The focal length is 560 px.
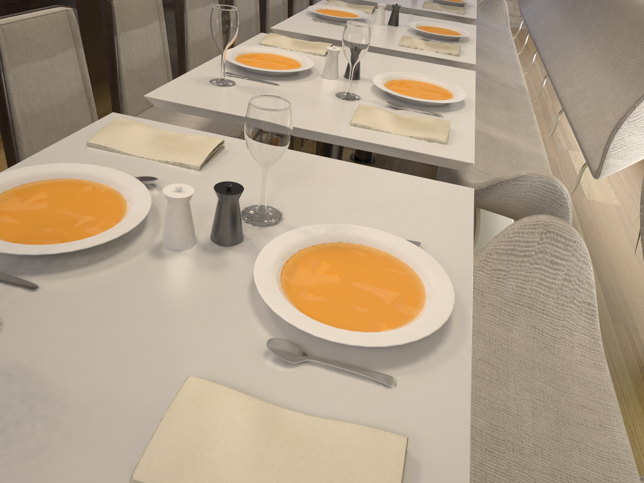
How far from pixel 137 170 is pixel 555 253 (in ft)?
3.28

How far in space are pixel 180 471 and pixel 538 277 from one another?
1.04 meters

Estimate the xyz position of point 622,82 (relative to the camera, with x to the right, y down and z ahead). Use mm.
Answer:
(1225, -554, 2268)

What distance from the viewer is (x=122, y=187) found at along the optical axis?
1.06 meters

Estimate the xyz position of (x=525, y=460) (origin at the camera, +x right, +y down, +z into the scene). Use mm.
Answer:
(367, 437, 1006)

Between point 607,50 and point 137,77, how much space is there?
6.99 feet

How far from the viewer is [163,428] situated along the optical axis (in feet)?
2.02

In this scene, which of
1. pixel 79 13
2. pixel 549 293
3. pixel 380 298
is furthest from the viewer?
pixel 79 13

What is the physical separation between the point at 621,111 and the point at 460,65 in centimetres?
67

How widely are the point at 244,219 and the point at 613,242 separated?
2338 millimetres

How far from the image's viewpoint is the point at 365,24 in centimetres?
171

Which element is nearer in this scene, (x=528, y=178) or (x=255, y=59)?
(x=528, y=178)

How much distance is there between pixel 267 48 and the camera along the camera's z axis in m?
2.08

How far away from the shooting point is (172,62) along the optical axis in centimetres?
351

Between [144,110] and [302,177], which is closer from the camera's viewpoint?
[302,177]

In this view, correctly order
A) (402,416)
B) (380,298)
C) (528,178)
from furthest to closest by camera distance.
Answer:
(528,178) > (380,298) > (402,416)

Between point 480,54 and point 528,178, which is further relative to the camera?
point 480,54

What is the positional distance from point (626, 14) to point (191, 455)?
268 cm

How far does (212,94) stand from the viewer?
166 cm

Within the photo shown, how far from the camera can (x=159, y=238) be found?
0.97 m

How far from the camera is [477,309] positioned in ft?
4.30

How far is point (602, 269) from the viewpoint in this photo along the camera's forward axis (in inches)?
99.6

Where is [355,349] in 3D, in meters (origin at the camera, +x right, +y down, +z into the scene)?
(0.05, 0.19, 0.79)
